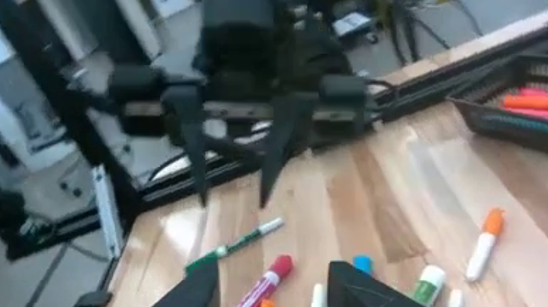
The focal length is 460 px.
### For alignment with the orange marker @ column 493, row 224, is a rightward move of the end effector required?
yes

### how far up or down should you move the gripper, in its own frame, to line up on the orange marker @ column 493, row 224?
down 11.1 centimetres

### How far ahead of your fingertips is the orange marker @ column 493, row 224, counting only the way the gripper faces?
27.9 centimetres

